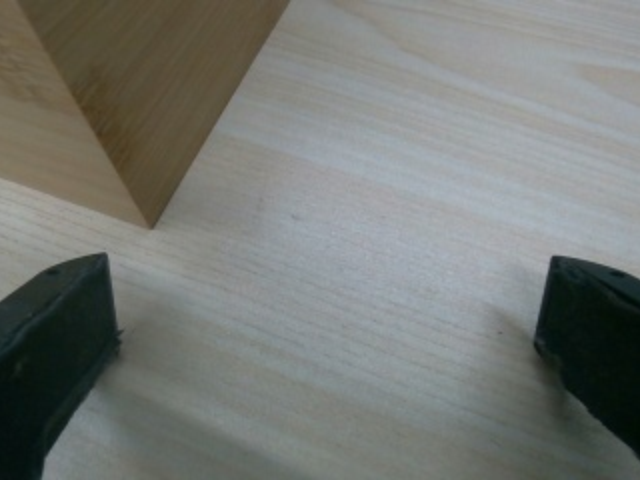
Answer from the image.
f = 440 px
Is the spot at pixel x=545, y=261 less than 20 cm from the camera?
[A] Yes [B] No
A
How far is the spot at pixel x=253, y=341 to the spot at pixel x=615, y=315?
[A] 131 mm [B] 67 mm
B
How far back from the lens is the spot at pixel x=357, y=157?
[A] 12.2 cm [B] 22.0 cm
A
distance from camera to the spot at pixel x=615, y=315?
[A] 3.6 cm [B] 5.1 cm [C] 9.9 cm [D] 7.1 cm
D
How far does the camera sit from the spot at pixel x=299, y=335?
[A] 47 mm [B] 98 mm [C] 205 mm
B
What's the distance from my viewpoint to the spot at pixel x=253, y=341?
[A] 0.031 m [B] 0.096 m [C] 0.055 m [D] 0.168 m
B
